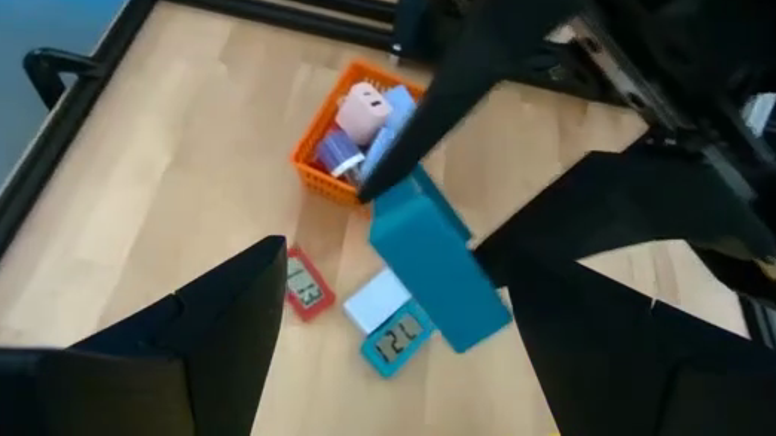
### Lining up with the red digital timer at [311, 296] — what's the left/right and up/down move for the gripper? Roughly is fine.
left 46 millimeters, down 192 millimeters

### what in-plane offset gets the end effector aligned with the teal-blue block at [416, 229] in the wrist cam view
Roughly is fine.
right 4 millimeters, up 8 millimeters

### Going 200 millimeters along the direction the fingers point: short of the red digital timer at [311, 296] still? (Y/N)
Y

